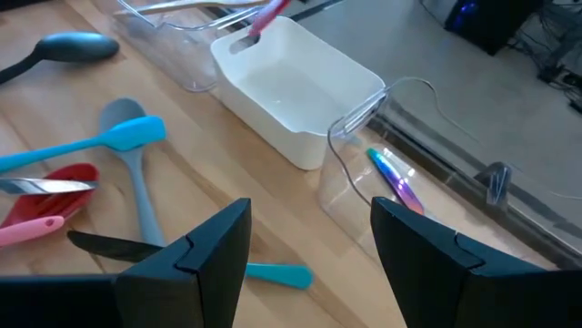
Of the spot at column 481, row 50 and the spot at column 111, row 92, which sits deeper in the scene? Return JSON. Answer: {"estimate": "spot at column 481, row 50"}
Check whether the spot at column 511, row 112 lies at a greater depth than the spot at column 321, row 14. Return JSON. Answer: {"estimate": false}
How far is the spot at column 535, row 31 from where the picture was taken, in metres? Return JSON. Answer: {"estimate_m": 2.24}
I'm checking: the spot at column 483, row 43 further than 3.6 m from the camera? Return JSON. Answer: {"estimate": false}
Find the depth of the spot at column 157, row 188. I need it in metres. Return JSON. Answer: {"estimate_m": 0.33}
